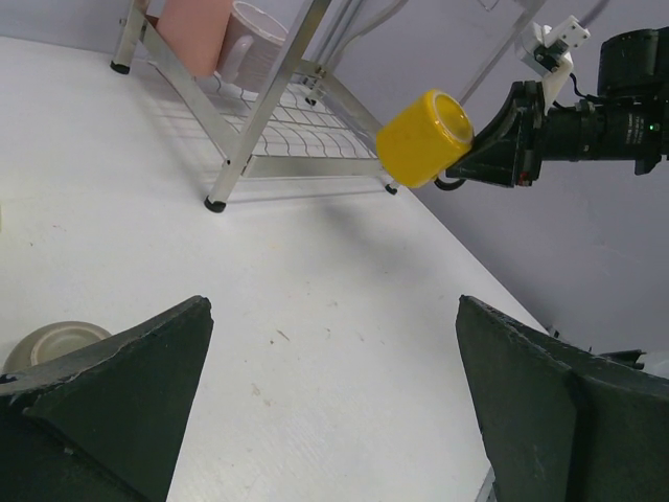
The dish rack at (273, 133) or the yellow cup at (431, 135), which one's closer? The yellow cup
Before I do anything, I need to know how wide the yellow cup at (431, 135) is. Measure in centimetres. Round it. 11cm
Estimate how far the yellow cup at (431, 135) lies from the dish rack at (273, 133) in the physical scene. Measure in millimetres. 307mm
